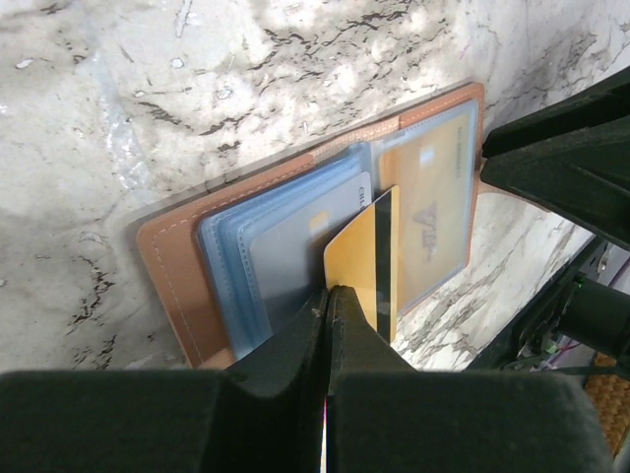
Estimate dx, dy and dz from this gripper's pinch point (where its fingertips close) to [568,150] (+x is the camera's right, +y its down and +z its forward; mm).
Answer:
(103, -58, 26)

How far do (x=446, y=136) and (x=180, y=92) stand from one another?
11.6cm

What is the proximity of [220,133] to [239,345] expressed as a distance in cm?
6.9

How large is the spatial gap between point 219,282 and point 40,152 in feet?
0.181

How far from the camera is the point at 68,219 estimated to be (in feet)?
0.346

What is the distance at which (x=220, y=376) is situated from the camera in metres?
0.035

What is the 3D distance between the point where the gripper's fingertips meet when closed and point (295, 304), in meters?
0.013

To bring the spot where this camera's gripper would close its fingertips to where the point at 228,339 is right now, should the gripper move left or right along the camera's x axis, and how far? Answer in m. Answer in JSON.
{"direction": "left", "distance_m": 0.034}

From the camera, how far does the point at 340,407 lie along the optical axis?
32 mm

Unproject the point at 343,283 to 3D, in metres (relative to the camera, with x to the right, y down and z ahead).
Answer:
(0.011, 0.017, 0.158)

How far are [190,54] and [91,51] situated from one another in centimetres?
2.2

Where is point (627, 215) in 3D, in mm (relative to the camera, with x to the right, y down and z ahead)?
(143, -10, 182)

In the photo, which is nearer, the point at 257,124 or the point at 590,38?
the point at 257,124

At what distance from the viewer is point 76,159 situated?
0.102 m

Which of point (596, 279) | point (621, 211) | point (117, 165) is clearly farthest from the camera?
point (596, 279)

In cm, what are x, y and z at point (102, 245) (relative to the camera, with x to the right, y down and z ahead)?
(-5.3, 0.2, 11.3)

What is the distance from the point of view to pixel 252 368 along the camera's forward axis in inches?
3.11

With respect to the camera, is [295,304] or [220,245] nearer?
[220,245]

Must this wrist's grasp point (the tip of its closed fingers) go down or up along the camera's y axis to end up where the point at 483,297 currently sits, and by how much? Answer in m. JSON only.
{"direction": "down", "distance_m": 0.022}

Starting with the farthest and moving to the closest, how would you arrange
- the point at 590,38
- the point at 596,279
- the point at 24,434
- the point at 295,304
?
the point at 596,279, the point at 590,38, the point at 295,304, the point at 24,434

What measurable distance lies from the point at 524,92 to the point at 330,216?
0.150 metres

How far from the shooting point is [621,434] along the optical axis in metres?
0.694

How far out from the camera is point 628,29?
0.955ft

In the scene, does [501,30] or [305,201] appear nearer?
[305,201]

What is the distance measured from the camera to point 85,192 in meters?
0.106

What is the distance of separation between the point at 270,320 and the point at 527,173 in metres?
0.134

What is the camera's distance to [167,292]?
0.410 ft
